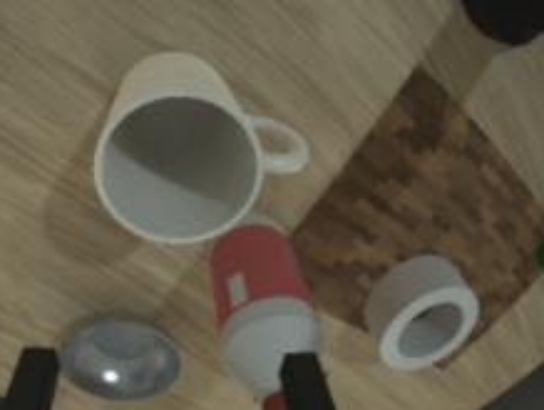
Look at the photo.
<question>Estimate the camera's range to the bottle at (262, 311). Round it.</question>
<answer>approx. 0.24 meters</answer>
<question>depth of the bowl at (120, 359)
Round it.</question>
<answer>approx. 0.39 meters</answer>
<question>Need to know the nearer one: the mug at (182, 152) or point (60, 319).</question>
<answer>the mug at (182, 152)</answer>
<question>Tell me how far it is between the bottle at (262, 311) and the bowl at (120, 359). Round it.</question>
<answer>approx. 0.22 meters</answer>
